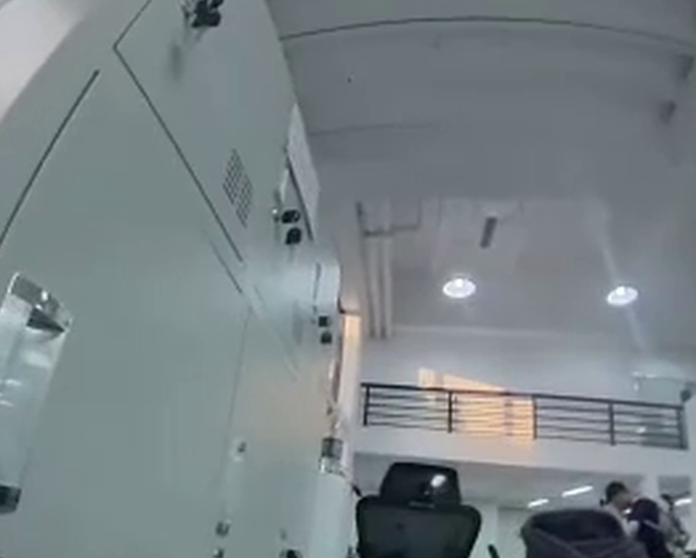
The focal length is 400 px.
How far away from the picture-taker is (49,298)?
0.543ft

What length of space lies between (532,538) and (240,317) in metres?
0.340

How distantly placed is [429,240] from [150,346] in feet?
18.430

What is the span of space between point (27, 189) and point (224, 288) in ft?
0.780

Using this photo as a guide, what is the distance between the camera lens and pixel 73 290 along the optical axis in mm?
184

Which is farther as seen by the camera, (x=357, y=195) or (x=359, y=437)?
(x=359, y=437)

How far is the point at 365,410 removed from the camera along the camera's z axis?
669.7 centimetres

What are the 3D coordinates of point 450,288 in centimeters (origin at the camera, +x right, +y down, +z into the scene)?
(151.8, 11.1, 630.4)

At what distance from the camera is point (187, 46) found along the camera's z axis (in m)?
0.347

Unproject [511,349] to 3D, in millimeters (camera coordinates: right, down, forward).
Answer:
(2671, 1026, 6644)

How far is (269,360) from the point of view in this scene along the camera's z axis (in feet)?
1.714

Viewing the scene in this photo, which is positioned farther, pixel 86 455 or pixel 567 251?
pixel 567 251

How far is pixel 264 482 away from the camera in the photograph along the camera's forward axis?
0.482m

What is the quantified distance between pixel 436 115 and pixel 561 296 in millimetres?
4937

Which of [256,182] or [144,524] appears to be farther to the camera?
[256,182]

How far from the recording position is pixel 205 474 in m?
0.315

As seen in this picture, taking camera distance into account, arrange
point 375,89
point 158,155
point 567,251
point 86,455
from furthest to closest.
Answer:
point 567,251, point 375,89, point 158,155, point 86,455

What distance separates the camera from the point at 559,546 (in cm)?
16.8

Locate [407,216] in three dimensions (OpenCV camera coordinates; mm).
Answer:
(766, -801, 5512)

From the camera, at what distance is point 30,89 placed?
0.165m

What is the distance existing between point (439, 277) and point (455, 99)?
4443 mm

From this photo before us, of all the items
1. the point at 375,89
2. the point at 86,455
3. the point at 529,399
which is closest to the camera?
the point at 86,455

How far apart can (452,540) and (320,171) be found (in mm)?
1716
